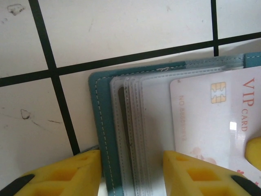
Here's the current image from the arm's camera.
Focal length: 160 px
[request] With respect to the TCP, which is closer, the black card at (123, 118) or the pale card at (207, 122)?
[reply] The black card.
